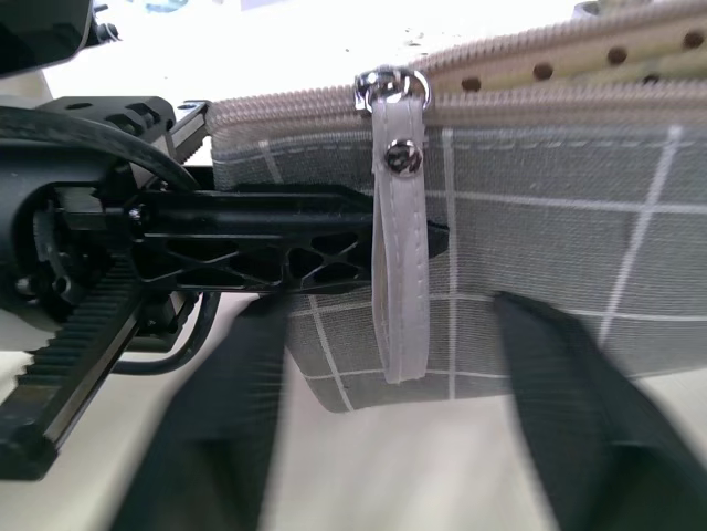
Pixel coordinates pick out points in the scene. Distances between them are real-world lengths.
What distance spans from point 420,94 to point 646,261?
0.250 feet

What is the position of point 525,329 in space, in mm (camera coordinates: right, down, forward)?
(35, 13, 86)

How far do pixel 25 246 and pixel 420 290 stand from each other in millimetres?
85

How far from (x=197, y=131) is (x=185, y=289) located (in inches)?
2.36

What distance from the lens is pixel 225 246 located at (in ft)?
0.32

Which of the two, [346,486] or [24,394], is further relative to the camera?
[346,486]

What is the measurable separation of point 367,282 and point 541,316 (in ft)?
0.12

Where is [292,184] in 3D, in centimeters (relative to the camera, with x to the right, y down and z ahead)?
(-1.3, -1.9, 10.3)

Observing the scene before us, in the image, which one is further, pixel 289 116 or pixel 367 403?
pixel 367 403

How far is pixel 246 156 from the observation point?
0.333 feet

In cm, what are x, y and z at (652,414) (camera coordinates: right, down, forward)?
(4.5, 2.2, 6.4)

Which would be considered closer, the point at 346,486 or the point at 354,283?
the point at 354,283

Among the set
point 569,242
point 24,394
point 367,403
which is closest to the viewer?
point 24,394

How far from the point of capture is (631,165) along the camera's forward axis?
0.10m

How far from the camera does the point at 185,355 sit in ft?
0.43

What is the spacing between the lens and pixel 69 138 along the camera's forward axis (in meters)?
0.09

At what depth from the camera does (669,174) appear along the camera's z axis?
9.7 cm

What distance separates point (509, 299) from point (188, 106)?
114 mm

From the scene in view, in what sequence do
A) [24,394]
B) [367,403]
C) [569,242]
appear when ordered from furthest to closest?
[367,403] > [569,242] > [24,394]

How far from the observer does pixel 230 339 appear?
0.08 metres

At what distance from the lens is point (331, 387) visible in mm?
155

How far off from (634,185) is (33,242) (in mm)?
135

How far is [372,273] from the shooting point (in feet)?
0.31
